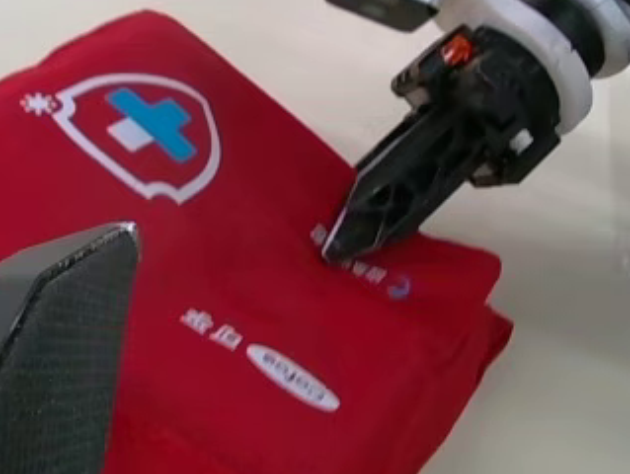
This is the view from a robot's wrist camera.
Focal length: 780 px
Operator: Less than 0.2 m between the lens and the spot at column 74, row 305? Reply YES or NO.
Robot: YES
Operator: Could you check which is nearer to the camera, the spot at column 311, row 399 or the spot at column 109, row 105?
Robot: the spot at column 311, row 399
Operator: From the camera's point of view, is the spot at column 447, row 93 more than 0.2 m away? Reply YES or NO.
Robot: YES
Operator: Where along the depth axis is the spot at column 478, row 42, counting from the camera? A rough figure will do.
Robot: about 0.28 m
Operator: Compared with the spot at column 555, row 226, is the spot at column 463, row 352 farther from the camera? Reply YES or NO.
Robot: NO
Operator: Please give distance of the spot at column 555, row 226 from the spot at column 311, row 399. A rough figure will do.
Robot: about 0.20 m
